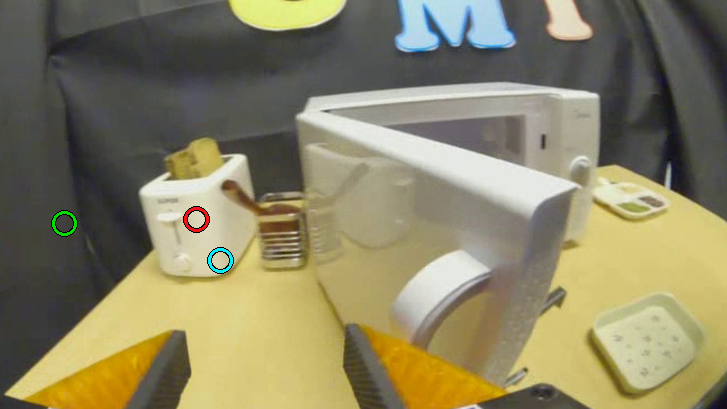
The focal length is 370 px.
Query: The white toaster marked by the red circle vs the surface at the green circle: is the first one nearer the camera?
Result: yes
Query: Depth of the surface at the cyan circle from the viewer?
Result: 52.7 cm
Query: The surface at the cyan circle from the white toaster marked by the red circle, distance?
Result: 9.2 cm
